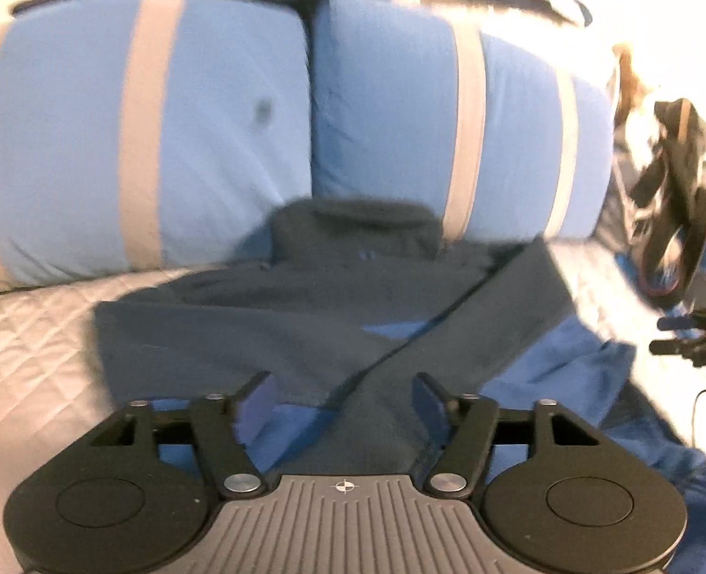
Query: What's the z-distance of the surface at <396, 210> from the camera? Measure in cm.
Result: Approx. 35.6 cm
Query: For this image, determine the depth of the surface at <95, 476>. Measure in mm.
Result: Approx. 48 mm
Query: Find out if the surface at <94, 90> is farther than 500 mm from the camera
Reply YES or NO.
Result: NO
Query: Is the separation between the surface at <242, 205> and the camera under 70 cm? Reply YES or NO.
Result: YES
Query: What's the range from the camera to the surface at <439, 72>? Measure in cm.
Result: Approx. 33.8 cm
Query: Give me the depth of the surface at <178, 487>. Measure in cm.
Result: Approx. 5.2 cm
